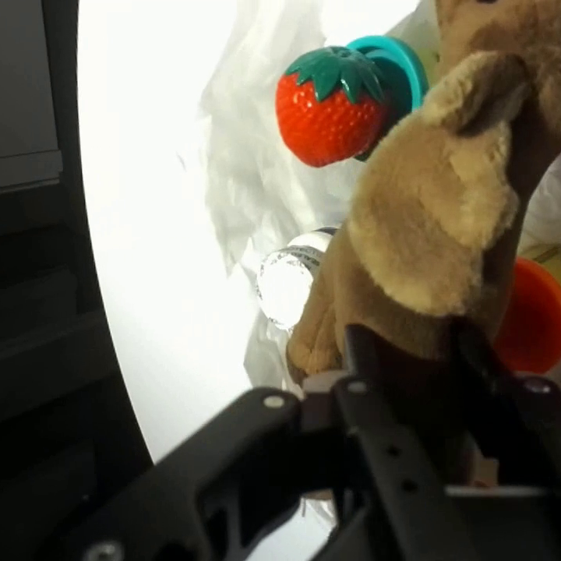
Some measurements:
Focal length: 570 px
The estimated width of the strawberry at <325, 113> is 4.1 centimeters.
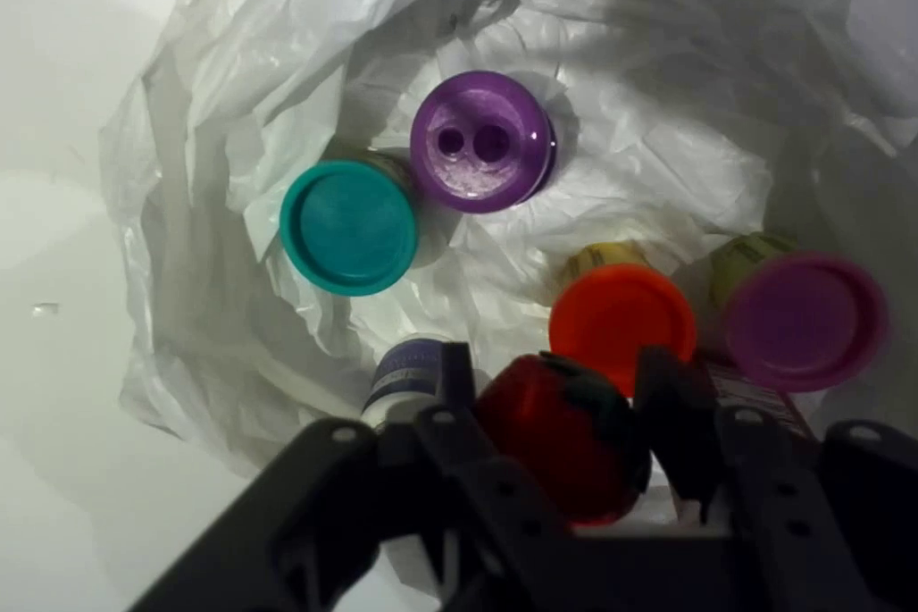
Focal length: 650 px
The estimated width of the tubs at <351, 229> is 5.0 centimeters.
